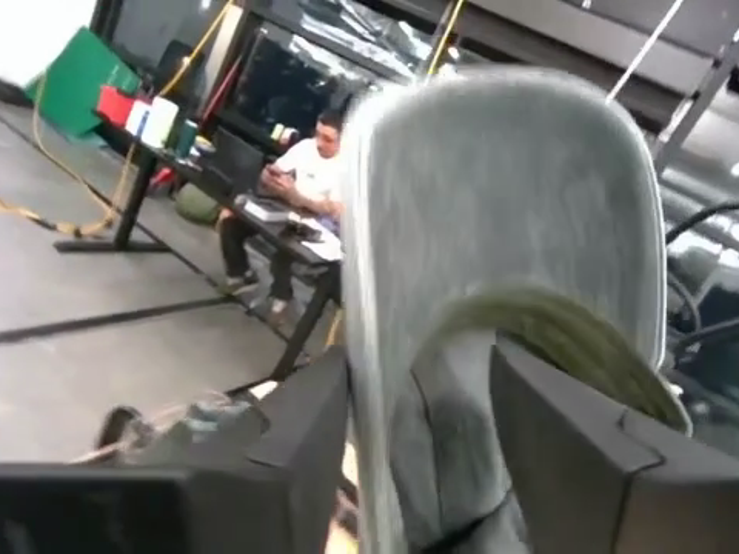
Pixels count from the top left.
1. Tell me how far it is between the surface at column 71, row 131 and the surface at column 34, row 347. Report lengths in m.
~3.531 meters
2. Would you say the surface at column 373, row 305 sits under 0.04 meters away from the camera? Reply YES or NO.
NO
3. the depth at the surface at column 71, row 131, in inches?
~187.9 inches
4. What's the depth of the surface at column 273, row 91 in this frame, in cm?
~402.6 centimeters
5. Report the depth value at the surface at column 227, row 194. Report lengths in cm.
~234.4 centimeters
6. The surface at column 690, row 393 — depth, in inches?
~124.9 inches
